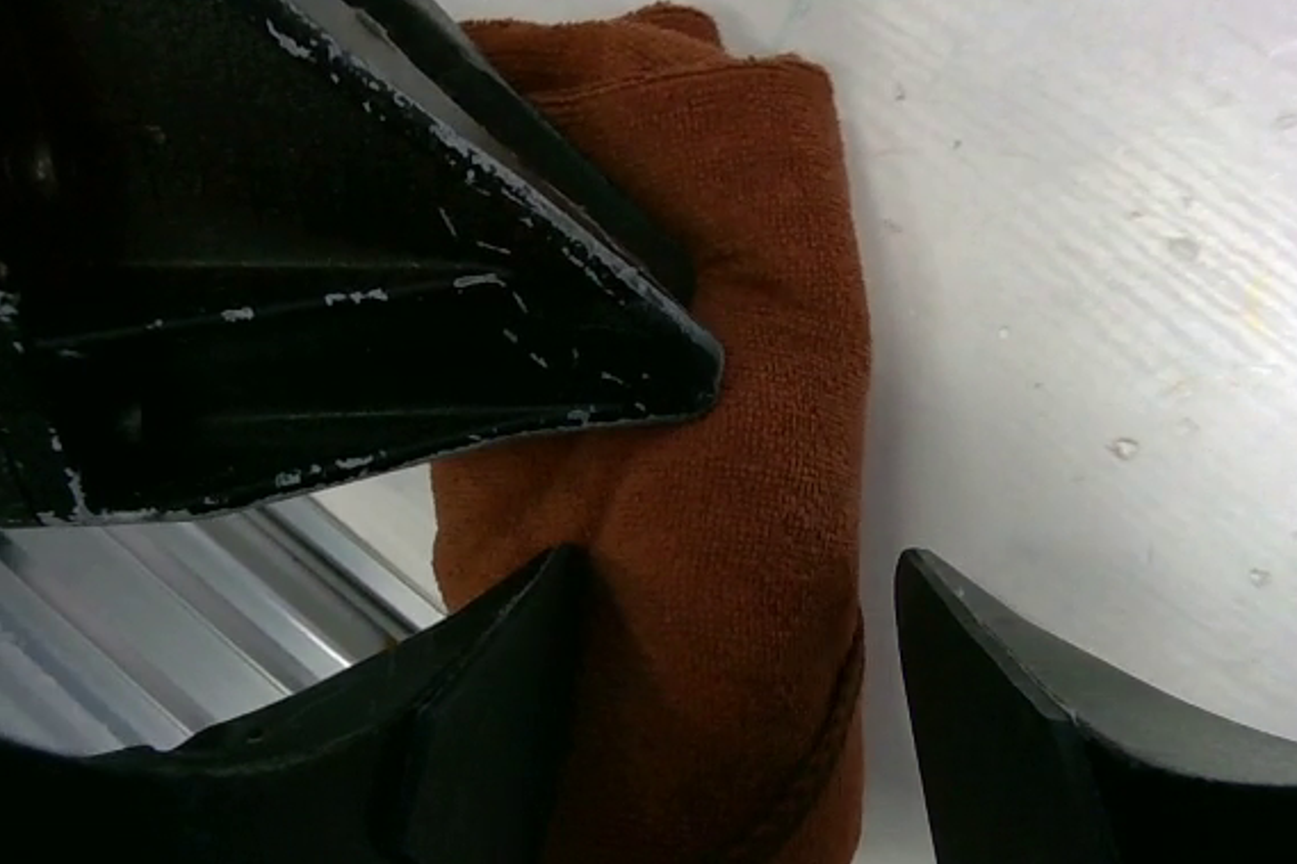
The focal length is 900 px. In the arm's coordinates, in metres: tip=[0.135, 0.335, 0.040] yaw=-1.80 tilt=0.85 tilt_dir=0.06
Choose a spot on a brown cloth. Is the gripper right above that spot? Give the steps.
Brown cloth: pixel (703, 837)
Spot straight below the gripper: (734, 571)
Offset right in the image ≈ 0.003 m
Offset up in the image ≈ -0.035 m
Image right, in the arm's axes = (cos(yaw), sin(yaw)) = (cos(-1.80), sin(-1.80)) = (-0.227, -0.974)
Image up, in the arm's axes = (-sin(yaw), cos(yaw)) = (0.974, -0.227)
Move = offset right × image right + offset up × image up = 0.003 × (-0.227, -0.974) + (-0.035) × (0.974, -0.227) = (-0.035, 0.005) m
Target = tip + move = (0.135, 0.335) + (-0.035, 0.005) = (0.100, 0.340) m
Length of the move = √((-0.035)² + 0.005²) = 0.035 m
Lined up (within 0.02 m)? 0.035 ≥ 0.02, so no
